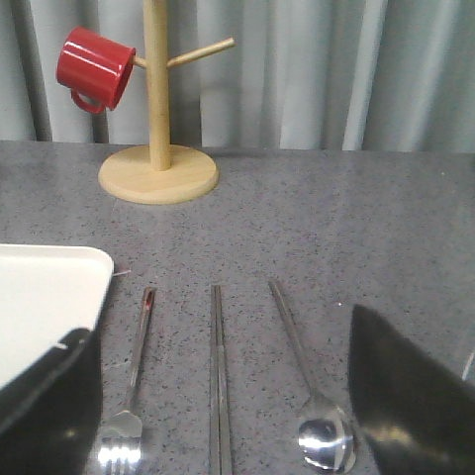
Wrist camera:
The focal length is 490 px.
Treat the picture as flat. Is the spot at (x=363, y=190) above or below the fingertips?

Above.

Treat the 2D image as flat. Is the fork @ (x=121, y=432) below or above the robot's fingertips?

Below.

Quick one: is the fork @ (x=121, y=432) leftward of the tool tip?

Yes.

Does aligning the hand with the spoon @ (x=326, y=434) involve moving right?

Yes.

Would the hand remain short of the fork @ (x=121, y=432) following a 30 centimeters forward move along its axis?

No.

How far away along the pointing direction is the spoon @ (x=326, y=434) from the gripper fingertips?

15.2 centimeters.

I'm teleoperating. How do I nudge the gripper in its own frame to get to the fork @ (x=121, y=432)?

6.5 centimeters to the left, 15.8 centimeters down and 14.4 centimeters forward.

